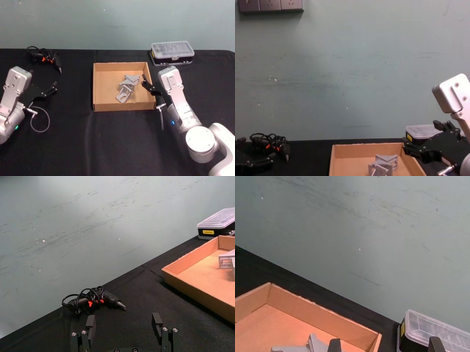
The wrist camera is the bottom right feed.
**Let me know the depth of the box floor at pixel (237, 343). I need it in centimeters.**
Around 27 cm

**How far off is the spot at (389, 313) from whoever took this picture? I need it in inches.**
Around 29 in

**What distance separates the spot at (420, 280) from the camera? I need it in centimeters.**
Around 68 cm

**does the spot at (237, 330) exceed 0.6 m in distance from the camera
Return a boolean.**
False

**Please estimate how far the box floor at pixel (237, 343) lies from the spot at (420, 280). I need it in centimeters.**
Around 55 cm

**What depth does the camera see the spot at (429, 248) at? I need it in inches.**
Around 26 in

